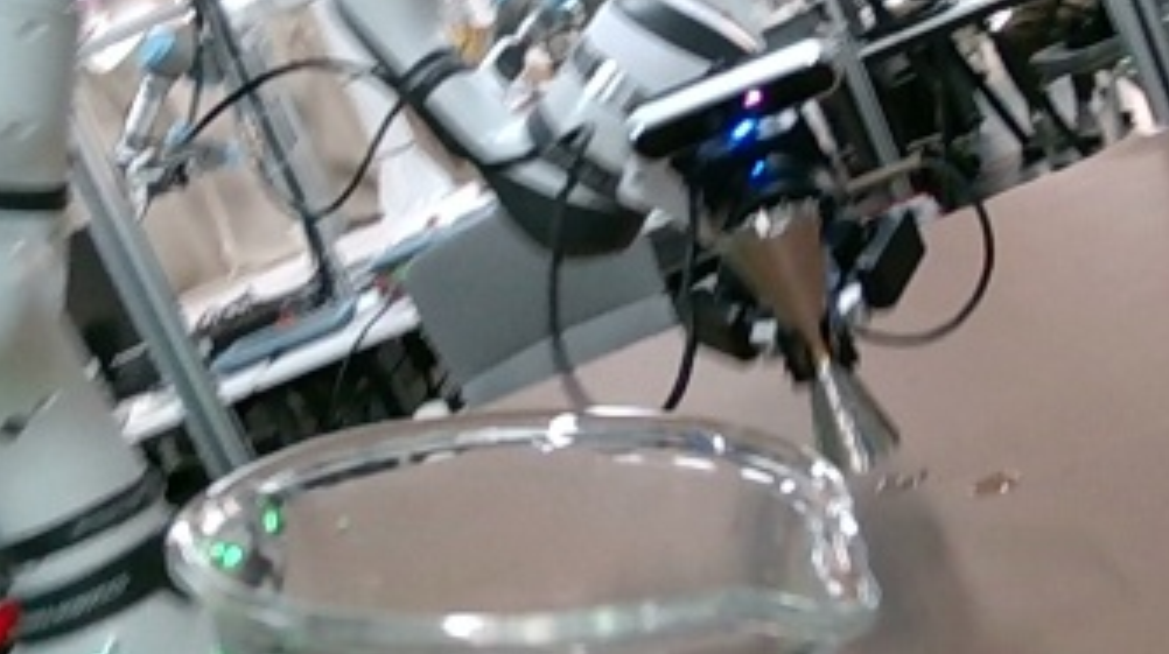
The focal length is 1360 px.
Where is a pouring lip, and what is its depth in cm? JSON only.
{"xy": [250, 613], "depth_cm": 9.6}
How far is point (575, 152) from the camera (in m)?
0.705
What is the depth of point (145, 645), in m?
0.893
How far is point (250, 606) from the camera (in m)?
0.096
